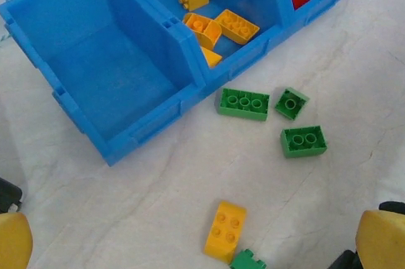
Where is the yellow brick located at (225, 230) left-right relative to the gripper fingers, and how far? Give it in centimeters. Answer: Right 4 centimetres.
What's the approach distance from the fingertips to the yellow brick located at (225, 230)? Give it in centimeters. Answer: 19 centimetres.
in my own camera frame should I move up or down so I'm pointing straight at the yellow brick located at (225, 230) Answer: Down.
